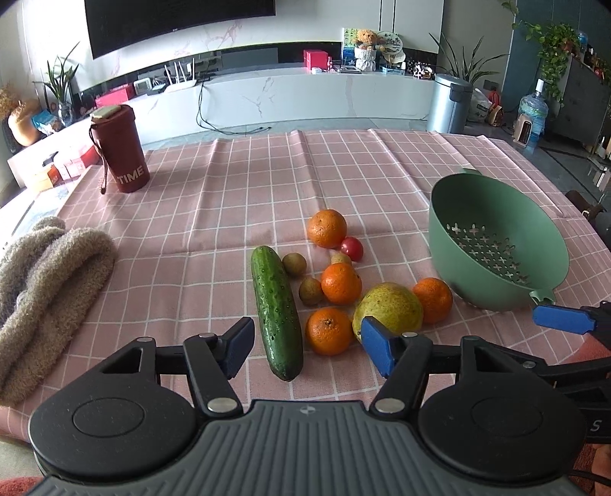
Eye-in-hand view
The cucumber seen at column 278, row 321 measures 3 cm across.
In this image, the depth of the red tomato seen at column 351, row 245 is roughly 32 cm.
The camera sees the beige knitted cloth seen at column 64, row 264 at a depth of 25 cm.
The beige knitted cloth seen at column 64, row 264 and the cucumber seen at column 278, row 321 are 27 cm apart.
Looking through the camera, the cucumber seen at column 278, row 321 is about 24 cm away.
